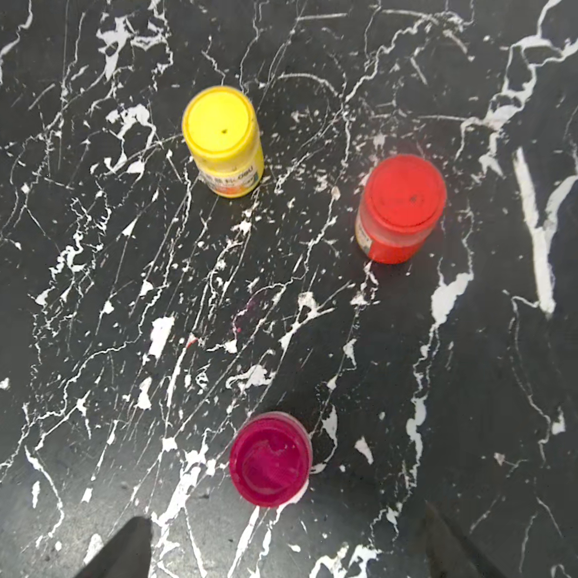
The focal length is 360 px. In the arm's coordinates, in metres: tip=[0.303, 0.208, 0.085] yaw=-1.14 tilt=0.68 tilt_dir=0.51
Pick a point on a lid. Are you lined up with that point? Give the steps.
Lid: pixel (403, 194)
Spot straight below the gripper: (298, 498)
Gap right in the picture ≈ 0.042 m
Gap up in the picture ≈ 0.111 m
Picture right, in the arm's axes = (cos(yaw), sin(yaw)) = (cos(-1.14), sin(-1.14)) = (0.418, -0.909)
Picture up, in the arm's axes = (-sin(yaw), cos(yaw)) = (0.909, 0.418)
Move = gap right · picture right + gap up · picture up = 0.042 · (0.418, -0.909) + 0.111 · (0.909, 0.418) = (0.118, 0.008) m
New position = tip + move = (0.303, 0.208) + (0.118, 0.008) = (0.421, 0.216) m
Length of the move = √(0.118² + 0.008²) = 0.118 m
Lined up (within 0.02 m)? 0.118 ≥ 0.02, so no
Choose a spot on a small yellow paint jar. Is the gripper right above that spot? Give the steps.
Small yellow paint jar: pixel (220, 122)
Spot straight below the gripper: (298, 498)
Gap right in the picture ≈ -0.035 m
Gap up in the picture ≈ 0.145 m
Picture right, in the arm's axes = (cos(yaw), sin(yaw)) = (cos(-1.14), sin(-1.14)) = (0.418, -0.909)
Picture up, in the arm's axes = (-sin(yaw), cos(yaw)) = (0.909, 0.418)
Move = gap right · picture right + gap up · picture up = -0.035 · (0.418, -0.909) + 0.145 · (0.909, 0.418) = (0.117, 0.092) m
New position = tip + move = (0.303, 0.208) + (0.117, 0.092) = (0.420, 0.300) m
Length of the move = √(0.117² + 0.092²) = 0.149 m
Lined up (within 0.02 m)? 0.149 ≥ 0.02, so no
